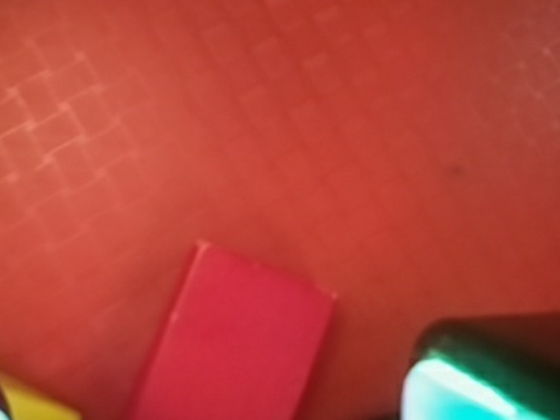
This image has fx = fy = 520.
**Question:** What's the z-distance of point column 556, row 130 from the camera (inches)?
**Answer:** 5.2in

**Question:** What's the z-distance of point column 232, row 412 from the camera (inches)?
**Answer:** 3.8in

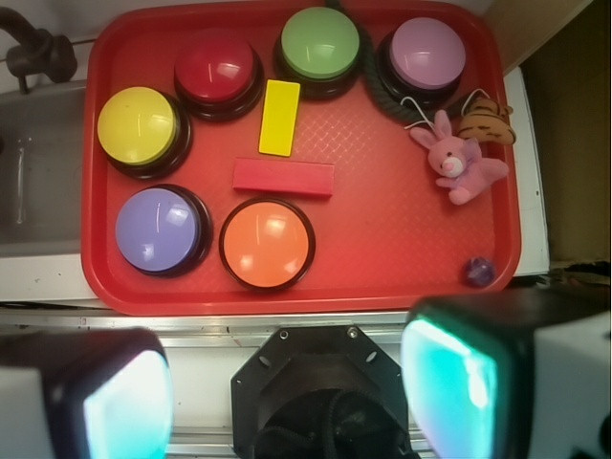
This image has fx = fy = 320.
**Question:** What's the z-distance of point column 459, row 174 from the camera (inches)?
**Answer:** 11.0in

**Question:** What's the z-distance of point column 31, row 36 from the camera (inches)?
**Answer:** 10.2in

